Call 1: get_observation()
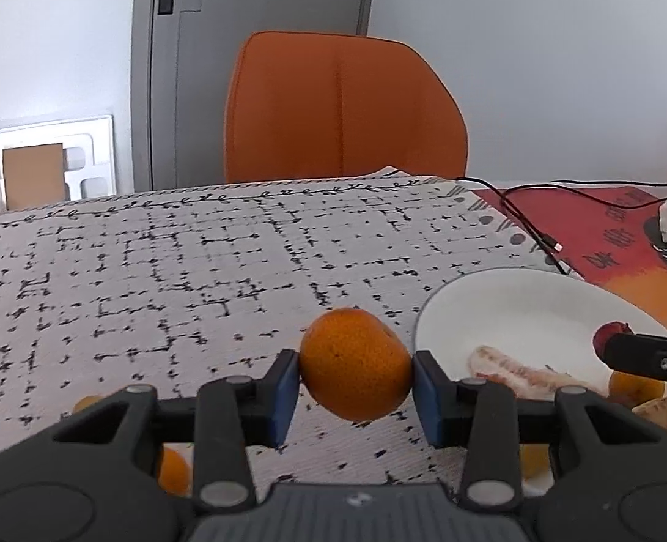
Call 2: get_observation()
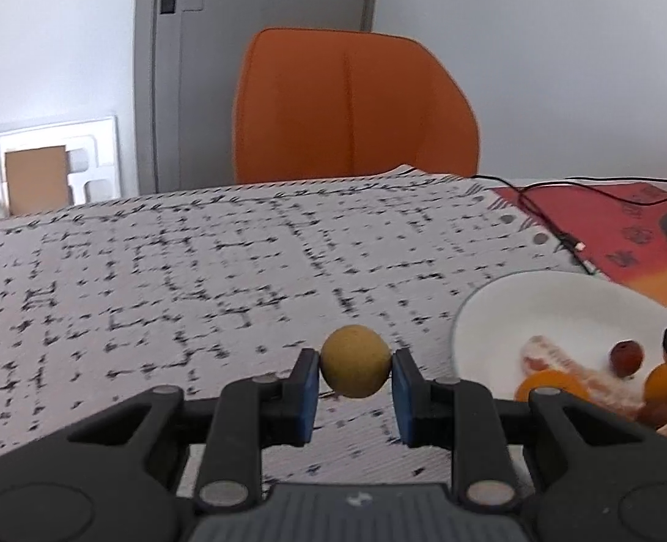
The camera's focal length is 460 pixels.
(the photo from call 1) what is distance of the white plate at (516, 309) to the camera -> 11.8 in.
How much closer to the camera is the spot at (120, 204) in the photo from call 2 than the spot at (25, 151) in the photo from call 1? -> 34.4 in.
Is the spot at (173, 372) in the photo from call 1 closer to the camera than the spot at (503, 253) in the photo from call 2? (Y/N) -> Y.
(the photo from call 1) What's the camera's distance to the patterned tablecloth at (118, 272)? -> 12.5 in.
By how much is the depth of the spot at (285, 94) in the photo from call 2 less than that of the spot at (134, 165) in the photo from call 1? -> 34.4 in.
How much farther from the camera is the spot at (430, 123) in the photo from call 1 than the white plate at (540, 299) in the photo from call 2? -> 20.6 in.
